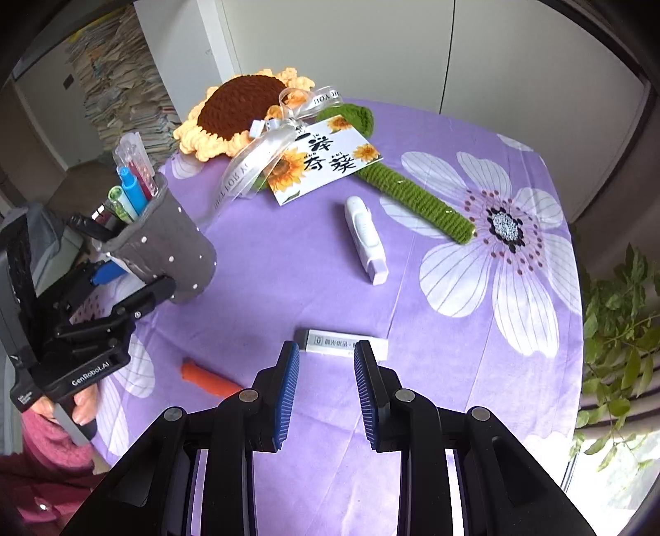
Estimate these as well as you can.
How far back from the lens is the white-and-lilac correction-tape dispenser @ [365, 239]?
7.3 in.
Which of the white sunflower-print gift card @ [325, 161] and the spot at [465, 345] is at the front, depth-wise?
The spot at [465, 345].
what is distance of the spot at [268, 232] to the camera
8.9 in.
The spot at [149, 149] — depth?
34.7 in.
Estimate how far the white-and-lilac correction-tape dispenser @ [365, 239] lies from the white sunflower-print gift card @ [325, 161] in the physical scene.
3.9 in.
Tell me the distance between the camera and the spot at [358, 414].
6.0 in.
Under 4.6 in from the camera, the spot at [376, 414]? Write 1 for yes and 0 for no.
1
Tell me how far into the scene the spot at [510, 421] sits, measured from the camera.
5.3 in.
